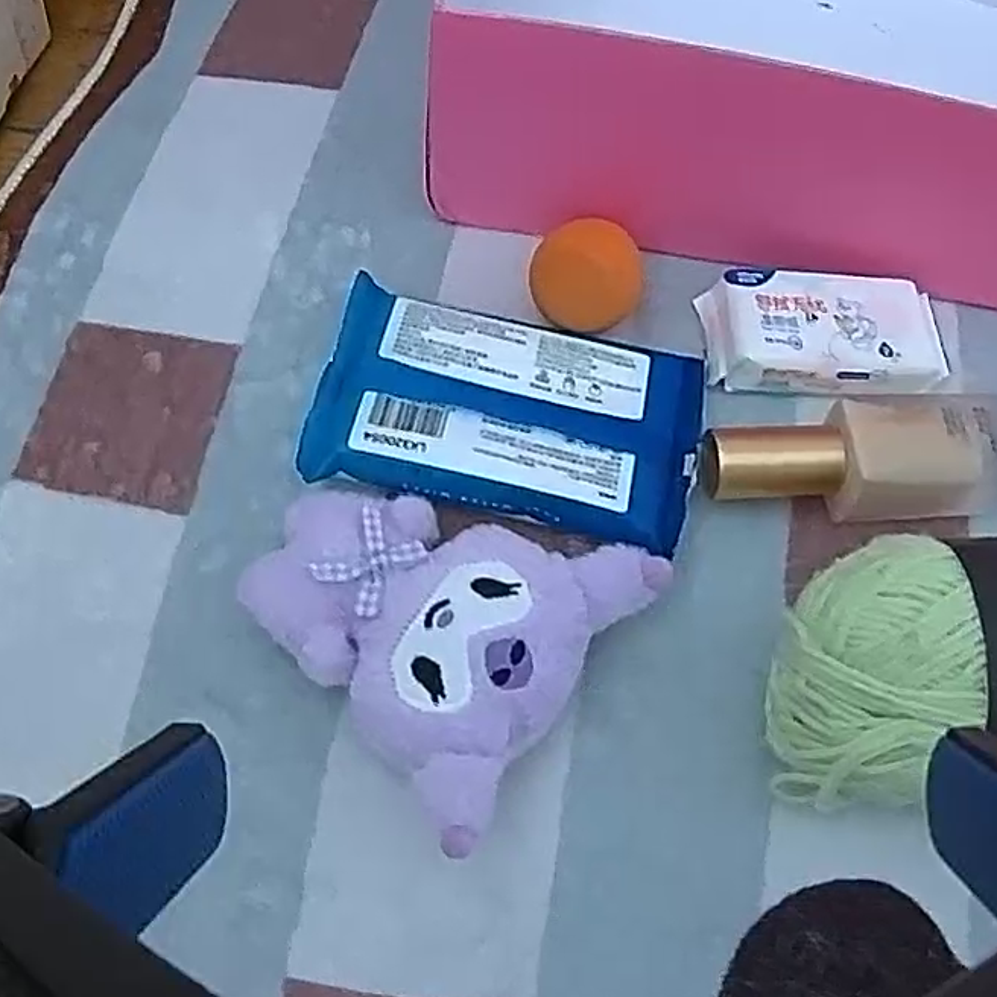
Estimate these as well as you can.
If I drew a straight line from the white tissue pack located at (821,332) to the orange ball located at (587,269), how long would it be?
approximately 8.7 cm
Any idea how far the checked rug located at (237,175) is from the blue wipes pack located at (500,409)?
approximately 16.9 cm
Estimate the orange ball located at (587,269)'s real width, not how big it looks in the image.
approximately 4.1 cm
Which is nearer to the camera, would you say: the empty pink box or the purple plush toy?
the purple plush toy
Give me the width of the foundation bottle, please.
approximately 4.1 cm
